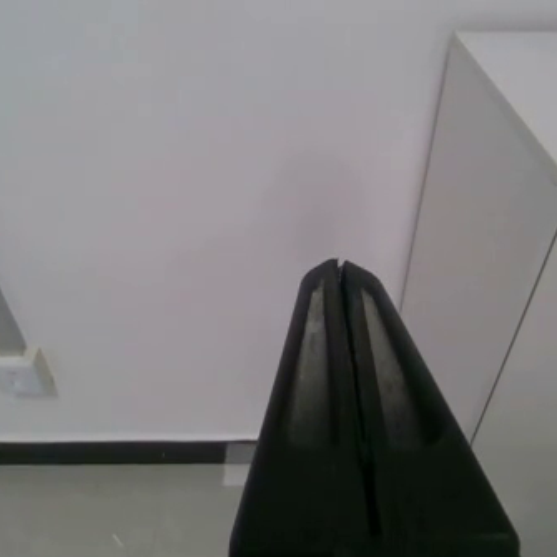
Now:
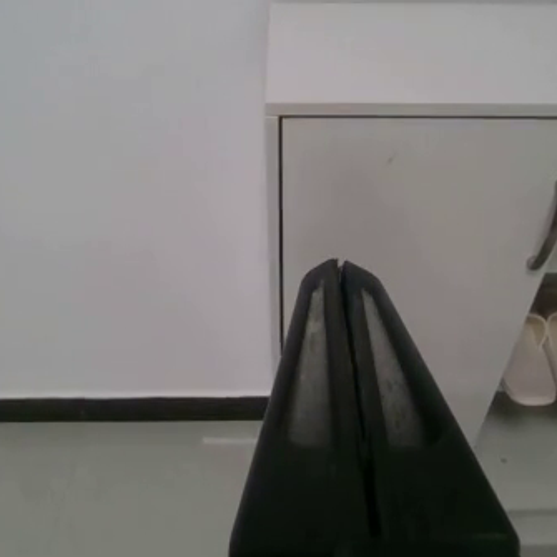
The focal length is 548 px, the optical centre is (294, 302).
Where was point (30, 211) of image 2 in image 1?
[142, 253]
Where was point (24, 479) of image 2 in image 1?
[110, 529]
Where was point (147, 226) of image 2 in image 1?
[268, 268]
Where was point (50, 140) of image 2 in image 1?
[176, 177]
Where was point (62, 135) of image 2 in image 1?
[190, 172]
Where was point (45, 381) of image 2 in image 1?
[132, 424]
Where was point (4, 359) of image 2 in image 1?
[90, 402]
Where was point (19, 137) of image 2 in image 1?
[141, 174]
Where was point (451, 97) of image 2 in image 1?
out of view
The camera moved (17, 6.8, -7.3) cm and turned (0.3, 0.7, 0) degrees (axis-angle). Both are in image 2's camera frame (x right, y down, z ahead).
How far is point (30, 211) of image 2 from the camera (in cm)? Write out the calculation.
Same point in image 1: (142, 253)
Lens distortion: small
Corrected for the turn = (142, 253) rotated by (-0.3, -0.7, 0) degrees = (135, 256)
Disparity in x = 135 - 30 = 105 px
Pixels from centre = 135 - 294 = -159 px
Depth = (focal length * move right - pixels from centre * move ahead) / disparity = (548 * 17 - (-159) * (-7.3)) / 105 = (9316 - 1160.7) / 105 = 8155.3 / 105 = 77.7 cm
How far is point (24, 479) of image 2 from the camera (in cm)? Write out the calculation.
Same point in image 1: (110, 529)
Lens distortion: small
Corrected for the turn = (110, 529) rotated by (-0.3, -0.7, 0) degrees = (102, 533)
Disparity in x = 102 - 24 = 78 px
Pixels from centre = 102 - 294 = -192 px
Depth = (focal length * move right - pixels from centre * move ahead) / disparity = (548 * 17 - (-192) * (-7.3)) / 78 = (9316 - 1401.6) / 78 = 7914.4 / 78 = 101.5 cm
